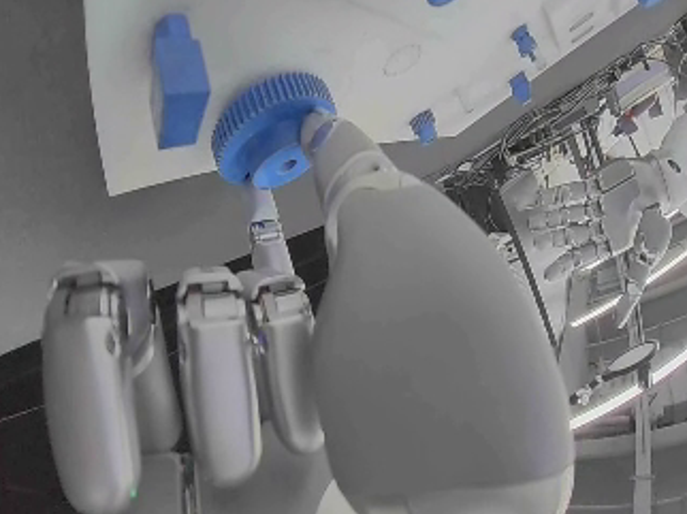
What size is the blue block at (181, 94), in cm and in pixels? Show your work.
Physical size ~ 3.2 cm
Edge pixels: (177, 13), (184, 145)
Size in pixels = sqrt((184 - 177)**2 + (145 - 13)**2) = 132 px
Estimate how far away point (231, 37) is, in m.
0.09
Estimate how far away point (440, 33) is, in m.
0.13
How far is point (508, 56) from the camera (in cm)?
20.0
